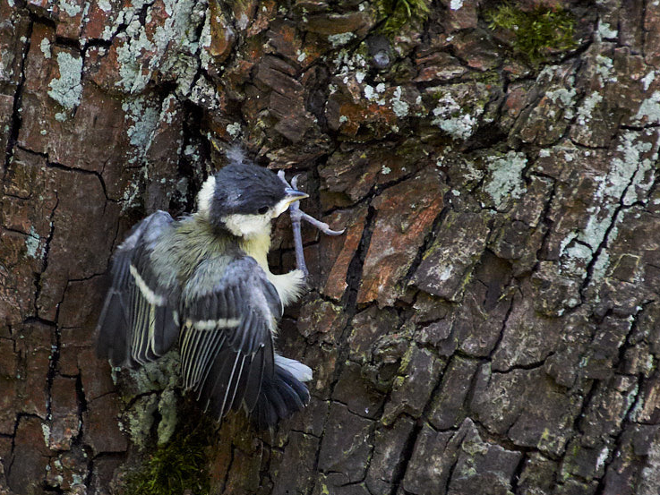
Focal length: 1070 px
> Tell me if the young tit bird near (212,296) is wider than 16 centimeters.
No
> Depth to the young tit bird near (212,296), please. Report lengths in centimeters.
41.6 centimeters
